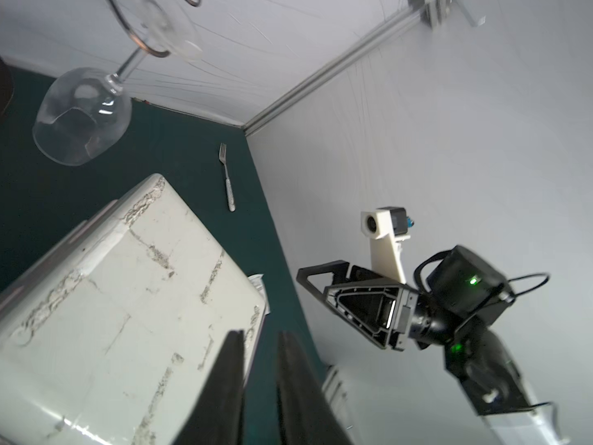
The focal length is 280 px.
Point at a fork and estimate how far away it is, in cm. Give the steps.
Pixel: (221, 153)
Opposite edges: (221, 143), (231, 211)
Size in the image = √((231 - 221)² + (211 - 143)²) = 69 px
Real size ≈ 17.6 cm
Depth = focal length · real size / size in the image = 280 · 17.6 / 69 = 71.4 cm
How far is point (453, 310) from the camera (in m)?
0.317
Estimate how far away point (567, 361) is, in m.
0.542
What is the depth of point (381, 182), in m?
0.697
